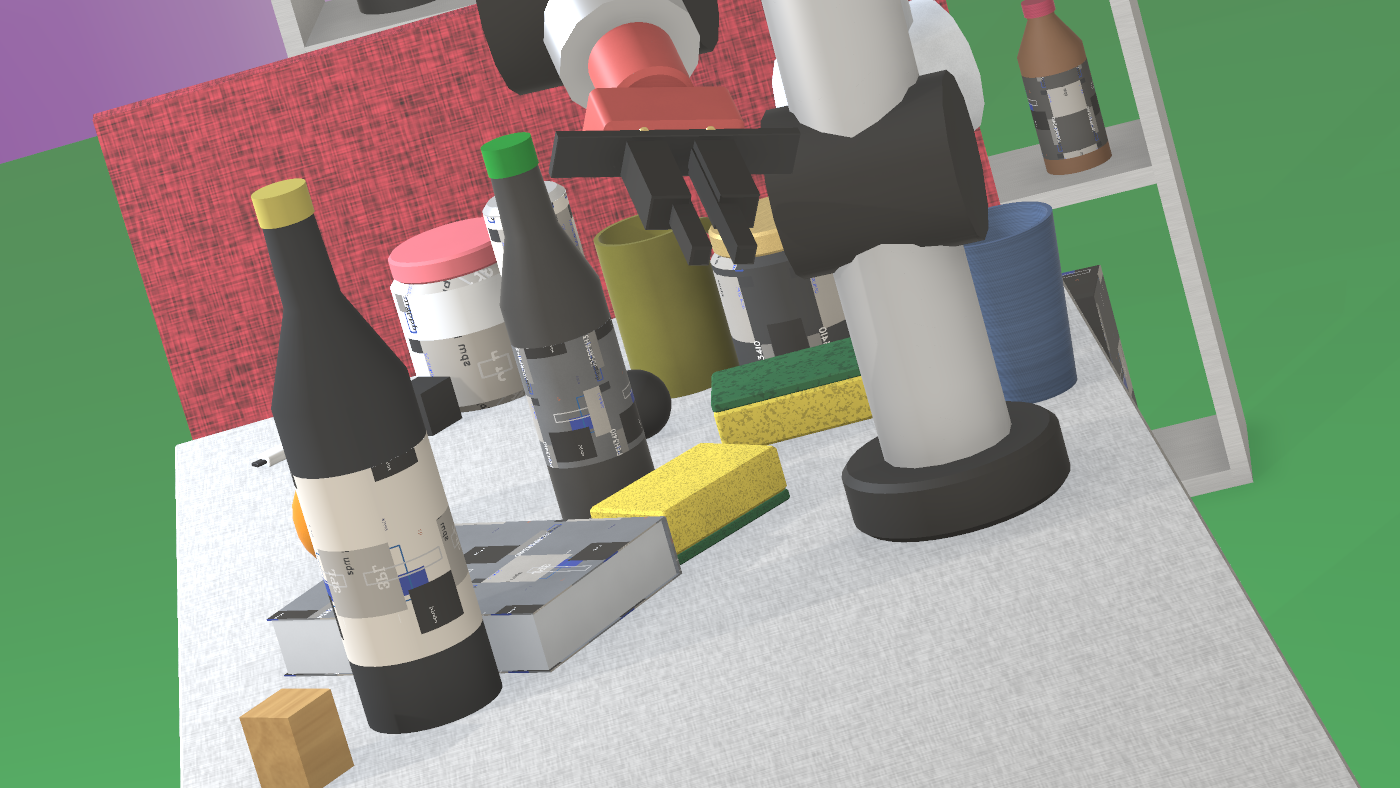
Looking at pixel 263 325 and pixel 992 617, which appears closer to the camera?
pixel 992 617

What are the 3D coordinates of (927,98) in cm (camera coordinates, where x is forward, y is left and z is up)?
(318.4, -12.3, 16.0)

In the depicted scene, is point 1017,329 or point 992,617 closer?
point 992,617

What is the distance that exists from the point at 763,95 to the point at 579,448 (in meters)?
0.75

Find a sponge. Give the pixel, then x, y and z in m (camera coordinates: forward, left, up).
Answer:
(789, 395), at (3.461, -0.053, -0.001)

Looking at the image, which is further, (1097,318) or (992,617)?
(1097,318)

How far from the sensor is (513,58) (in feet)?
9.71

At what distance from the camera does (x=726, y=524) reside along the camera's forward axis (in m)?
3.33

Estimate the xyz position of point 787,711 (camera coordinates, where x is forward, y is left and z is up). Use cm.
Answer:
(303.8, -4.5, -16.4)

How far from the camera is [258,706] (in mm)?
3129

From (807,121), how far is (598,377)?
259 mm

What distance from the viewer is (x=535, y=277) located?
11.043 ft

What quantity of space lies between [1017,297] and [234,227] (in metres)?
0.86

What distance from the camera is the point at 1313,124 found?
6.56 meters

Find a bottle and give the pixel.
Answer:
(563, 340)

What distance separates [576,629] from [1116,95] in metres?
3.75

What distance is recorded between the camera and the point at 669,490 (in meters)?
3.33

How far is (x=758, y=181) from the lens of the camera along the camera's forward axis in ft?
13.46

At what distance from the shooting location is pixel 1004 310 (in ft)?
11.11
